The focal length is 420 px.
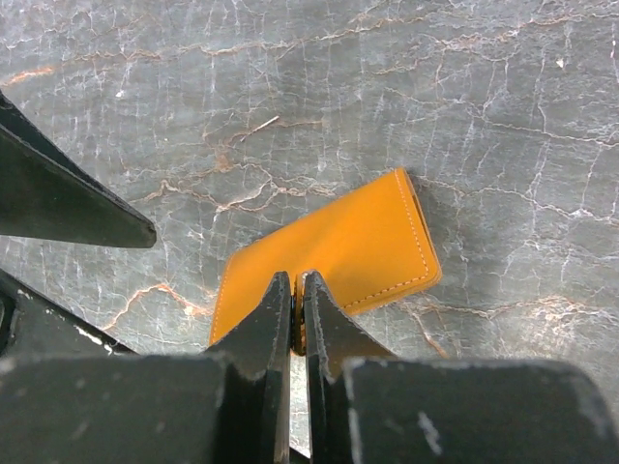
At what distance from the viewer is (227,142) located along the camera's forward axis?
25.4 centimetres

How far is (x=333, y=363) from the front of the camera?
73 mm

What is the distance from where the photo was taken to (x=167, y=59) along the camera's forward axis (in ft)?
0.910

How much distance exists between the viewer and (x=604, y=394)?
173 mm

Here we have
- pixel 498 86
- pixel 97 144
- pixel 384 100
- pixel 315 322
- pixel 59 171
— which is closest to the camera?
pixel 315 322

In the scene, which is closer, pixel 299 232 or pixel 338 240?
pixel 338 240

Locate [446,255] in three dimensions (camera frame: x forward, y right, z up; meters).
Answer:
(0.200, 0.065, -0.011)

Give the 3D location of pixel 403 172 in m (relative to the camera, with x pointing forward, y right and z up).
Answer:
(0.192, 0.043, 0.027)

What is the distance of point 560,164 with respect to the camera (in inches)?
7.24

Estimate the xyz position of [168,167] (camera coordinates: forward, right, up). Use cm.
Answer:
(27.1, -9.2, 4.2)

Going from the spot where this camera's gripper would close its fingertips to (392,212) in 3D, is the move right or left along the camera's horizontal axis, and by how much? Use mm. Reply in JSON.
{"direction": "right", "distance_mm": 38}

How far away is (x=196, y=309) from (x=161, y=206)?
7.2cm

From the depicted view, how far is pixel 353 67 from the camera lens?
8.85 inches

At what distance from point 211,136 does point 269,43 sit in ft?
0.216

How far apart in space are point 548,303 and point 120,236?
193 millimetres

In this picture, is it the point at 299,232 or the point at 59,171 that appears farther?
the point at 299,232

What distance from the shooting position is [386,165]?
21.5cm

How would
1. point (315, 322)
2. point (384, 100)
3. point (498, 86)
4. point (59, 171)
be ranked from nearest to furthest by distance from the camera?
1. point (315, 322)
2. point (59, 171)
3. point (498, 86)
4. point (384, 100)

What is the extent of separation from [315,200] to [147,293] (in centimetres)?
13.1

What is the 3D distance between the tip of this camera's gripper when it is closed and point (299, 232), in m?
0.056

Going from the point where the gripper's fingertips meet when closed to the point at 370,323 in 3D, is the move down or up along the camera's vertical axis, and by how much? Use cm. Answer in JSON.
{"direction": "down", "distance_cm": 2.9}

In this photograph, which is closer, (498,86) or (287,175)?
(498,86)

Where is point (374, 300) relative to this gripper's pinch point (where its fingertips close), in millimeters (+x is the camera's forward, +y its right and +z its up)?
(2, 27, -7)

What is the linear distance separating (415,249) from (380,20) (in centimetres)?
13.5

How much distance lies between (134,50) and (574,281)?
0.982 ft

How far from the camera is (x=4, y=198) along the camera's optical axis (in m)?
0.173

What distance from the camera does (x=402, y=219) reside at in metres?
0.169
